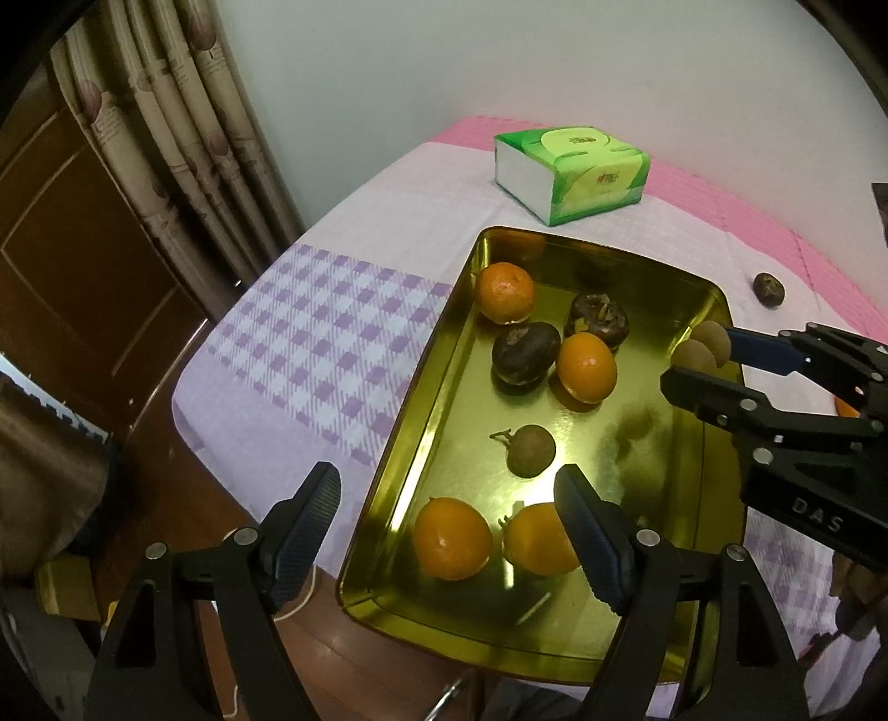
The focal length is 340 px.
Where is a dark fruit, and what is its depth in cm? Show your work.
Position in the image: (525, 351)
Edge pixels: (492, 358), (558, 350)
Apparent size = √((558 - 492)² + (358 - 350)²) = 66 px
Physical size ≈ 3.8 cm
Distance from the camera = focal length · physical size / apparent size = 340 · 3.8 / 66 = 19.6 cm
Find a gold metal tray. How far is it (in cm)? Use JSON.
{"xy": [645, 454], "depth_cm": 17.5}
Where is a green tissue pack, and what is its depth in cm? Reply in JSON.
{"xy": [565, 173], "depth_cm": 23.4}
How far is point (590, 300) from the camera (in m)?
0.203
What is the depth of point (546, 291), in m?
0.238
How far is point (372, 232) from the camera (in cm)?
29.9
